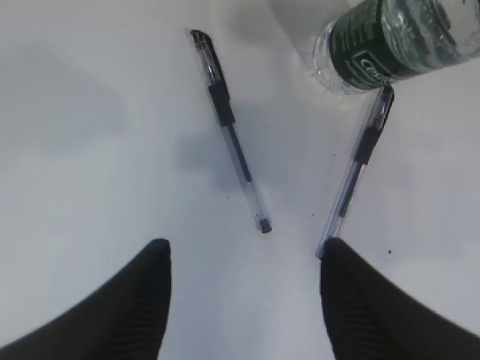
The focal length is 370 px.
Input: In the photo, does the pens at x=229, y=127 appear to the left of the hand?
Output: Yep.
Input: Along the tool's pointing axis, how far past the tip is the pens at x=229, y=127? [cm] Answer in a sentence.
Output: The axial distance from the jaws to the pens at x=229, y=127 is 15.7 centimetres.
